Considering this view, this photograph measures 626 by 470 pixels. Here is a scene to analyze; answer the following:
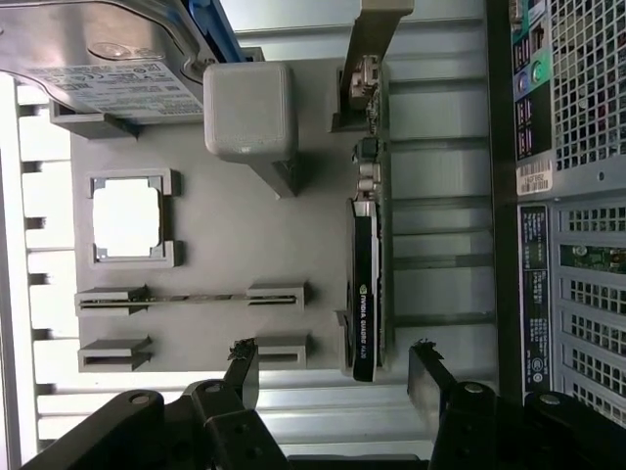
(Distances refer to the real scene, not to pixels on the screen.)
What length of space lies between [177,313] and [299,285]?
0.088 meters

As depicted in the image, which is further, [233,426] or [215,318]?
[215,318]

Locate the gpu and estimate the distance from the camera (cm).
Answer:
(366, 285), 18.4 cm

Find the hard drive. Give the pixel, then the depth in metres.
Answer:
(108, 74), 0.173 metres

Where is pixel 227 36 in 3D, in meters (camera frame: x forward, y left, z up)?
(0.170, 0.037, 0.090)

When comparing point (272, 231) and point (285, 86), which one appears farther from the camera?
point (272, 231)

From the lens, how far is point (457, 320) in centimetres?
26.1

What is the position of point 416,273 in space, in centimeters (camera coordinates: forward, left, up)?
(26.2, -7.1, -2.3)

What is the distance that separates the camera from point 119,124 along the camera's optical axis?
24.0cm

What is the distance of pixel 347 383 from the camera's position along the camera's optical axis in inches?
10.44

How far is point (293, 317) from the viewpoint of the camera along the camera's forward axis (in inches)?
10.17

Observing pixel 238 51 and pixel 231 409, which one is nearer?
pixel 231 409

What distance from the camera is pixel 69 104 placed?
210mm

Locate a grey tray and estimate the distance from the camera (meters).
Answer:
[294, 235], 0.259 meters

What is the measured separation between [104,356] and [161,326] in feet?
0.127

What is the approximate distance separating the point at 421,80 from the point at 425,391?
211mm

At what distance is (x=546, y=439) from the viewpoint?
87 millimetres

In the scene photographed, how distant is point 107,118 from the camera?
22.6 centimetres

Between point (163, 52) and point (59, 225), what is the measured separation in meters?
0.180

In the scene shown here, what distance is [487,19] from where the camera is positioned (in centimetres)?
24.1
